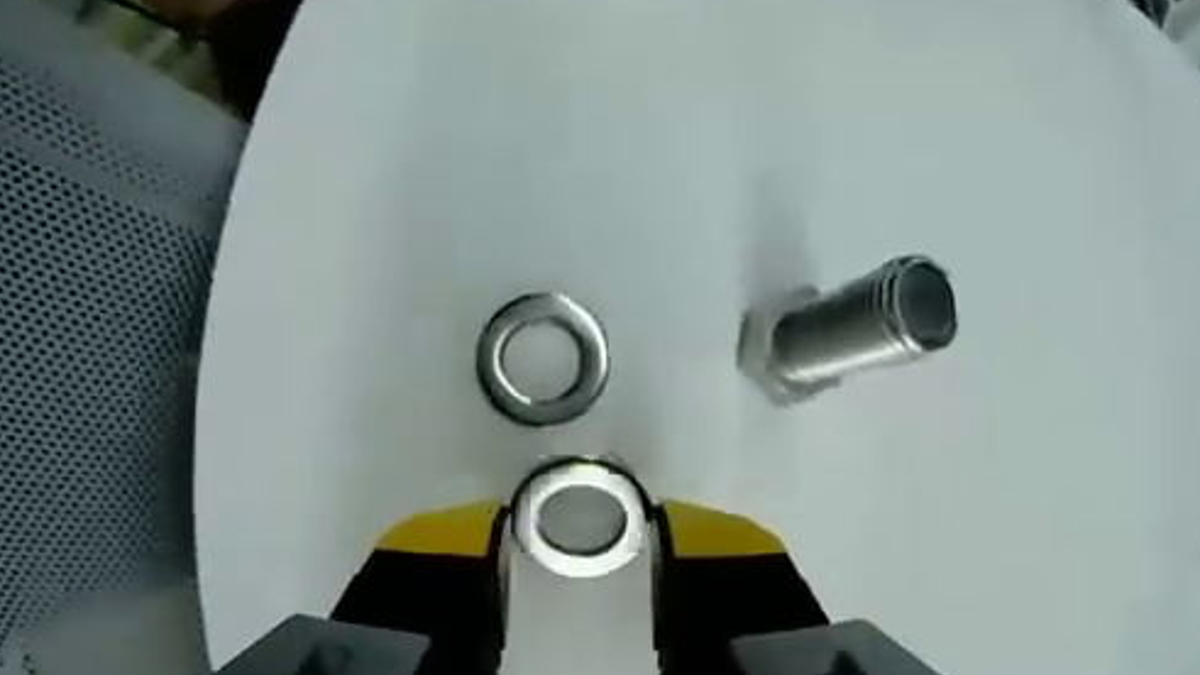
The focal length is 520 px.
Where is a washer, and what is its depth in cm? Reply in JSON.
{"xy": [534, 309], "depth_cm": 14.6}
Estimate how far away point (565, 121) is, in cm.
16.1
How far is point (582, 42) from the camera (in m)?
0.169
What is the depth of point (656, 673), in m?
0.121
